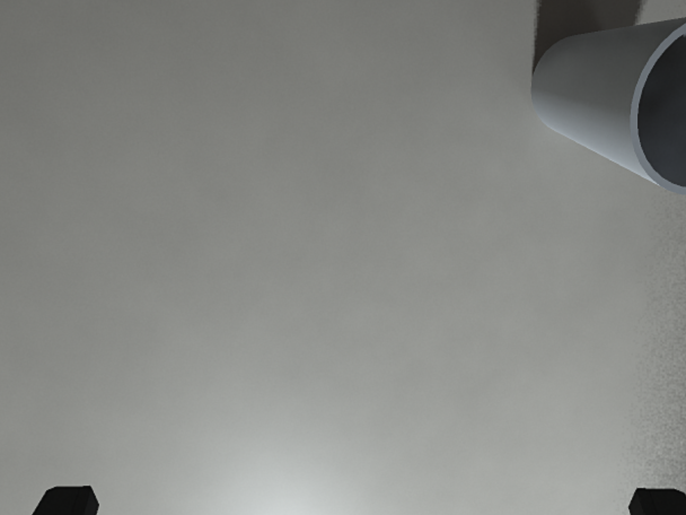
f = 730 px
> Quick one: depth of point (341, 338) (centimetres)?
37.2 cm
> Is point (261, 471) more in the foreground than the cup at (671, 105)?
no
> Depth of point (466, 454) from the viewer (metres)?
0.414 m
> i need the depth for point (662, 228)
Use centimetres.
40.1 cm
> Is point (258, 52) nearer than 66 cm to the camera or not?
yes
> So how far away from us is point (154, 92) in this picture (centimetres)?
31.3 cm
